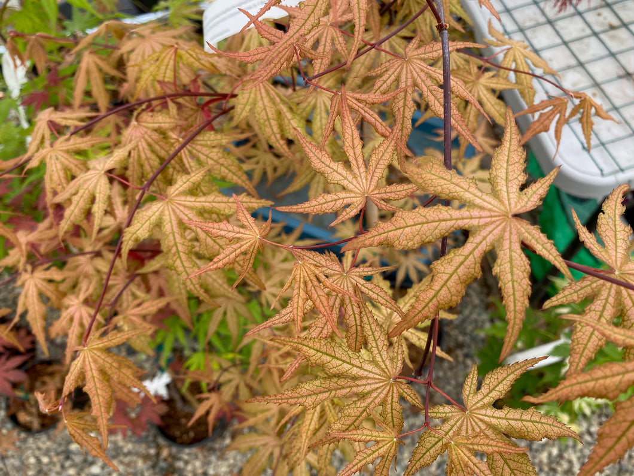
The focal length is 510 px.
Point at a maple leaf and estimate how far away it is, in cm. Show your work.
Position in the image: (482, 236)
Edges: (394, 335), (524, 152)
Size in pixels = sqrt((524 - 394)**2 + (335 - 152)**2) = 224 px
Physical size ~ 8.3 cm
Distance = focal length * physical size / size in pixels = 510 * 8.3 / 224 = 18.9 cm
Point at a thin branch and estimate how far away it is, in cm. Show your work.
Position in the image: (135, 209)
Edges: (82, 344), (232, 106)
Size in pixels = sqrt((232 - 82)**2 + (344 - 106)**2) = 281 px
Physical size ~ 13.9 cm
Distance = focal length * physical size / size in pixels = 510 * 13.9 / 281 = 25.2 cm
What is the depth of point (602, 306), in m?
0.20
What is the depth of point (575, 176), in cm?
32.6
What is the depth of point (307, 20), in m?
0.20
